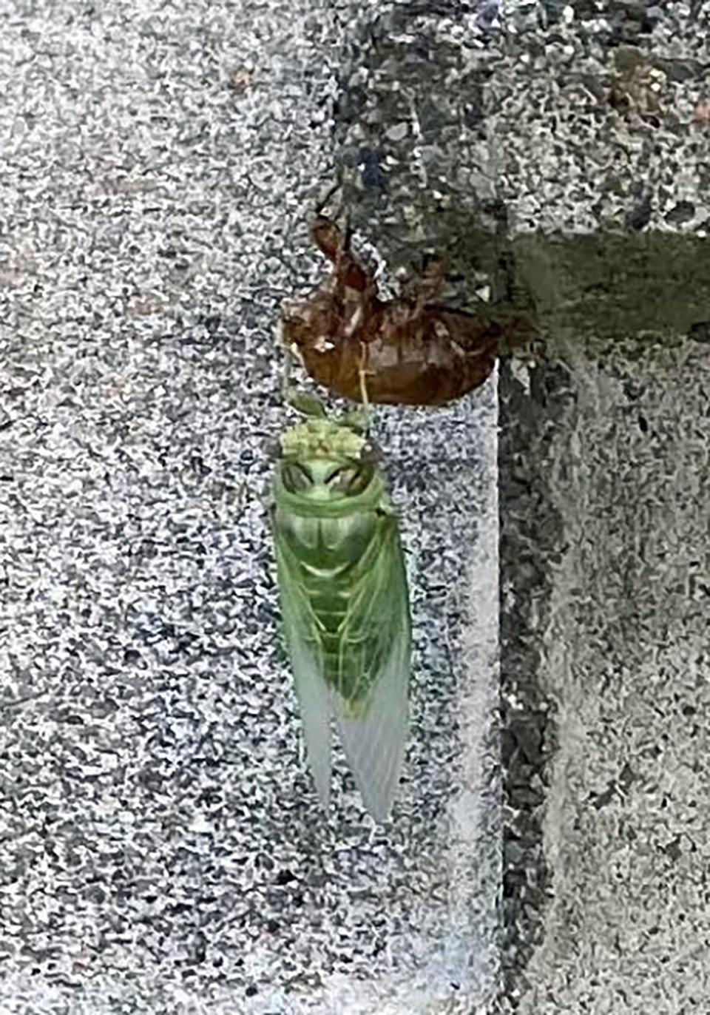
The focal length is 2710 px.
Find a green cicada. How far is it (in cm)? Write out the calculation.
Position in the image: (343, 604)
Endpoints: (322, 415), (376, 820)
Apparent size = √((376 - 322)² + (820 - 415)²) = 409 px
Actual size ≈ 5.1 cm
Depth = focal length · actual size / apparent size = 2710 · 5.1 / 409 = 33.8 cm
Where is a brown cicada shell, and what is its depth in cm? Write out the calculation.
Position in the image: (393, 335)
Endpoints: (287, 311), (494, 363)
Apparent size = √((494 - 287)² + (363 - 311)²) = 213 px
Actual size ≈ 2.5 cm
Depth = focal length · actual size / apparent size = 2710 · 2.5 / 213 = 31.8 cm
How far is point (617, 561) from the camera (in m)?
0.319
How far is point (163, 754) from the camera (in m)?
0.379
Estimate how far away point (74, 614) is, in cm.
37.9
